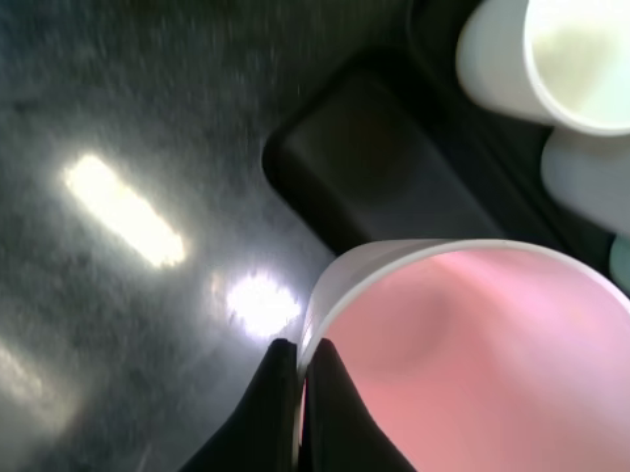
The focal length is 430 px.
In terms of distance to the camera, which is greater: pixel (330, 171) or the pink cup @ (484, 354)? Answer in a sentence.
That would be pixel (330, 171).
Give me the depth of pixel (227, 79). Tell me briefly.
About 230 millimeters.
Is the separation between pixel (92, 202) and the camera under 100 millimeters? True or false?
false
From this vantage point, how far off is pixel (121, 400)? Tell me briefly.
Maybe 261 millimeters.
